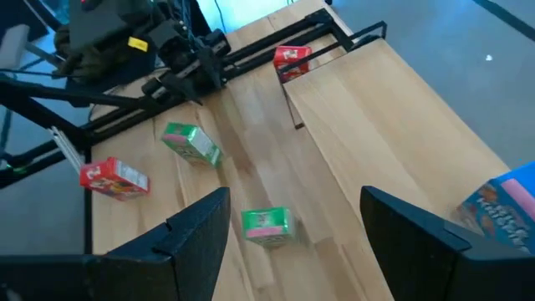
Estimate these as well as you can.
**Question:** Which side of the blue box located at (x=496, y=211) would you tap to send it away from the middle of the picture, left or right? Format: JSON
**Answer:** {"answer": "left"}

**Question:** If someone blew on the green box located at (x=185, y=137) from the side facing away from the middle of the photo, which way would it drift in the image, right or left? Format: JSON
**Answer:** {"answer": "right"}

